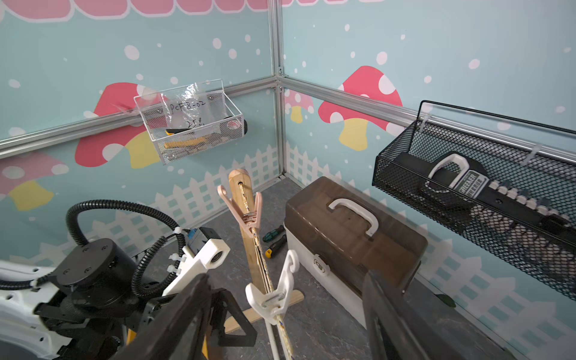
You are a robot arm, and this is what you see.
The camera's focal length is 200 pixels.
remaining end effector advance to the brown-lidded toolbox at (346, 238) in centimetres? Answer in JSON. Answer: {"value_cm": 29.3}
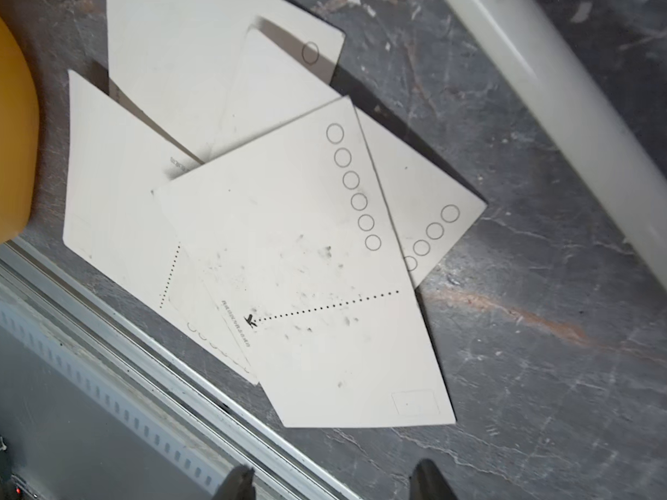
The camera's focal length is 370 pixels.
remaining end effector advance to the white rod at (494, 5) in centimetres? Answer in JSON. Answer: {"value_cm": 4.1}
